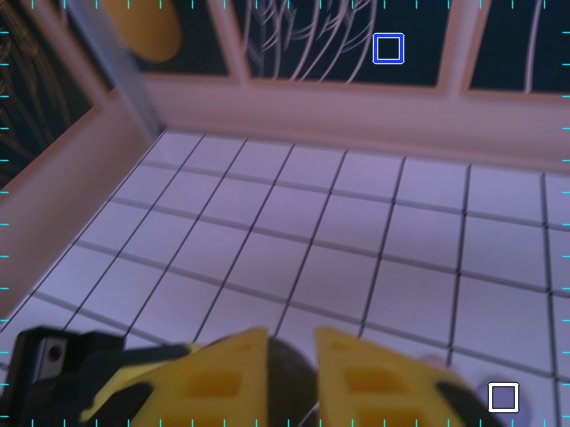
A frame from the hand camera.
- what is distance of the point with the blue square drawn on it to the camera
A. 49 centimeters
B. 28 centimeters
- A. 49 centimeters
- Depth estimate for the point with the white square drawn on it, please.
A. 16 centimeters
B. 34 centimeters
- B. 34 centimeters
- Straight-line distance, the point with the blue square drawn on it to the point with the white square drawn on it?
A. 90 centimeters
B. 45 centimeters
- B. 45 centimeters
